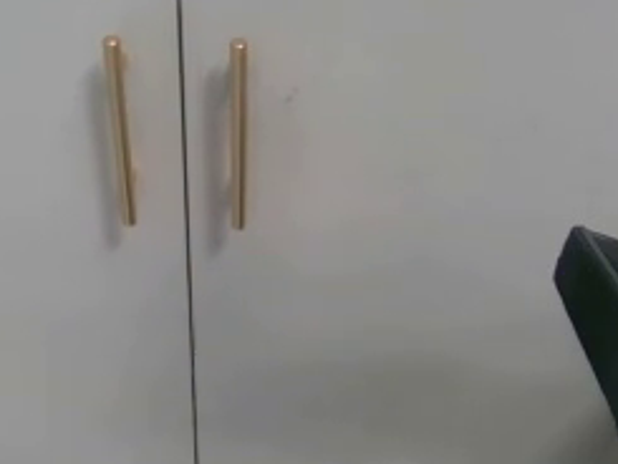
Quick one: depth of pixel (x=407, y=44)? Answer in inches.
approximately 22.2 inches
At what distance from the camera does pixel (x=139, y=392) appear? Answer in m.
approximately 0.793 metres
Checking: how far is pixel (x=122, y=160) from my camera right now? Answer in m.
approximately 0.570 metres
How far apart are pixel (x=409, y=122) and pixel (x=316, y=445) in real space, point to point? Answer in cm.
approximately 39.8 centimetres
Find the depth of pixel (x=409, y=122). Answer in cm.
approximately 60.5 centimetres
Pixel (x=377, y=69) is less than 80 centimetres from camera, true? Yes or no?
yes
